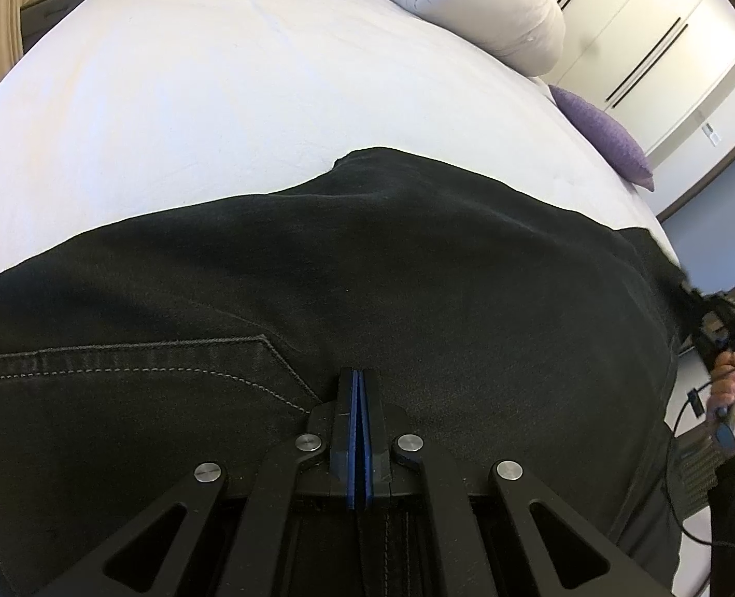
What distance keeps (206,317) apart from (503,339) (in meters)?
0.147

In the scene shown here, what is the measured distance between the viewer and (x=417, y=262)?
0.538 ft

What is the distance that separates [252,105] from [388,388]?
0.210m

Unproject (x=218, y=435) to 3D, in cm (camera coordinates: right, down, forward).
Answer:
(-5.2, 4.9, 9.8)

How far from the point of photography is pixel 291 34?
0.292 meters

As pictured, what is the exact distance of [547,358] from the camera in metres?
0.171

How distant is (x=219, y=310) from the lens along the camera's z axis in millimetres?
118

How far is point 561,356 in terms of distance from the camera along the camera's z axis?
0.176 m

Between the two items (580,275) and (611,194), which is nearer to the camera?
(580,275)

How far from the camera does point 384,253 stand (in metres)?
0.158

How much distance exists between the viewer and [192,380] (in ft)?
0.340

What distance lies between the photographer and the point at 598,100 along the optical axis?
1698 mm

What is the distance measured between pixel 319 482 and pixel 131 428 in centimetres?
7.6

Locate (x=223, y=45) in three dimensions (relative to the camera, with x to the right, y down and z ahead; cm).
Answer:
(-14.4, -25.9, 22.7)

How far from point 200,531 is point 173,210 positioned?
0.137 metres

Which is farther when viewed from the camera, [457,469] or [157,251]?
[157,251]
